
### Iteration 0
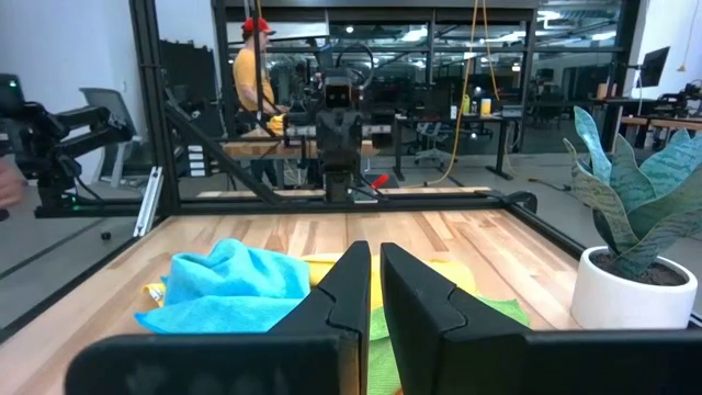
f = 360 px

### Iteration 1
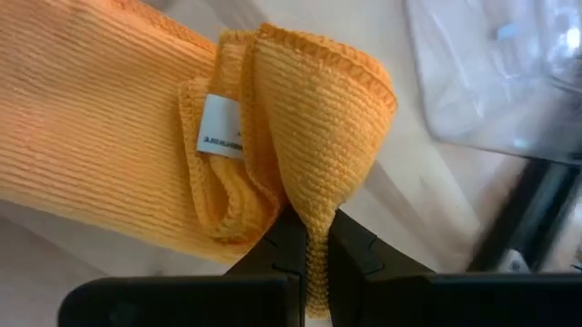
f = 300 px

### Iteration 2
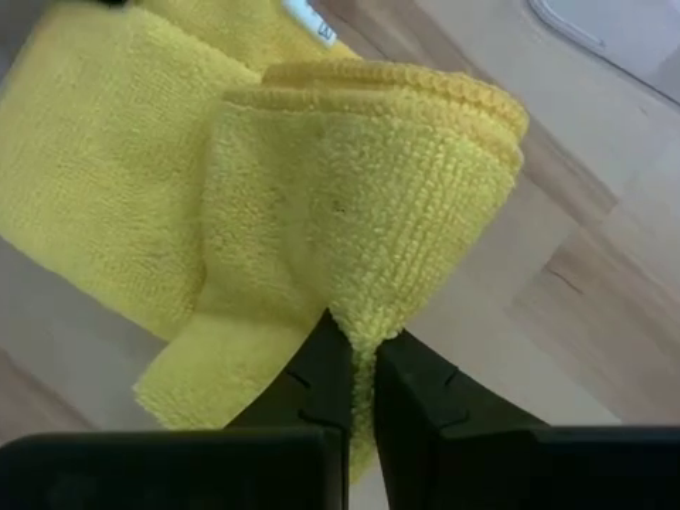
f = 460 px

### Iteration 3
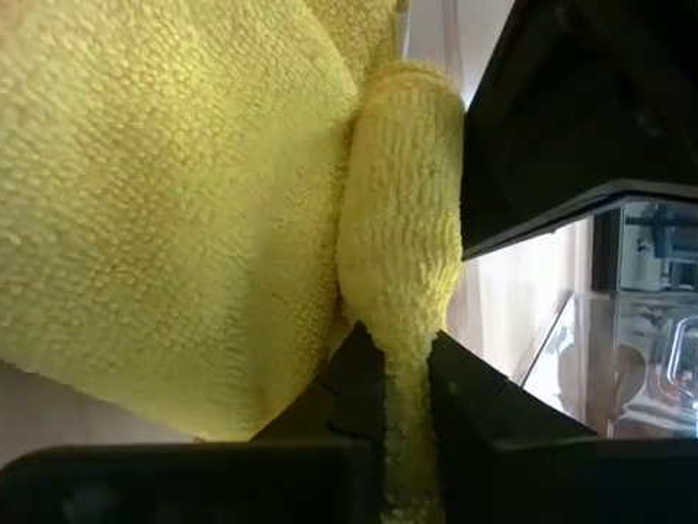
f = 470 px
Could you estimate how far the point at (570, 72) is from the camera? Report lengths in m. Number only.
0.10

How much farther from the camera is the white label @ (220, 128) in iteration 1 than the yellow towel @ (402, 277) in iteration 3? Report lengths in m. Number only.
0.02

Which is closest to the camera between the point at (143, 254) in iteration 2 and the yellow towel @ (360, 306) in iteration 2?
yellow towel @ (360, 306) in iteration 2

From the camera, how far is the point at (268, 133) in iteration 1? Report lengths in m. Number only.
0.10

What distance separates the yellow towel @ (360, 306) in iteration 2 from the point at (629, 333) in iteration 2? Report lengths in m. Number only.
0.12

